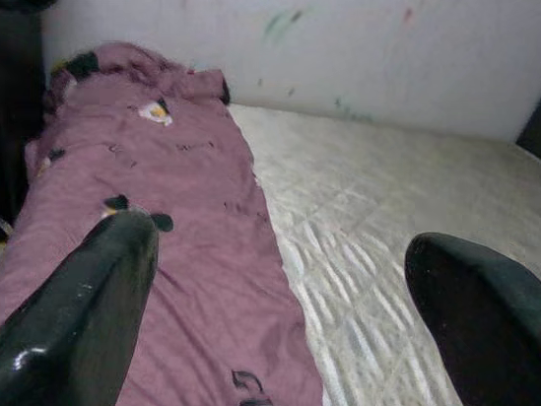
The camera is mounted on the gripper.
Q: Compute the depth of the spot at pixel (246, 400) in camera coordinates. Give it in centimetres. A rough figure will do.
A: 43 centimetres
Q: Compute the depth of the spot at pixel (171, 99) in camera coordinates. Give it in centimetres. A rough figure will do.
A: 112 centimetres
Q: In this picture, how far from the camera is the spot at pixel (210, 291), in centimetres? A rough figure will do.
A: 57 centimetres
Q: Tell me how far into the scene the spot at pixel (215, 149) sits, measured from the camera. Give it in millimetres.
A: 943 millimetres
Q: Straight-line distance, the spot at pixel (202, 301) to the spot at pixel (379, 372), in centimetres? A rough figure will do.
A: 26 centimetres
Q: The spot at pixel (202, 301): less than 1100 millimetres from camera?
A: Yes
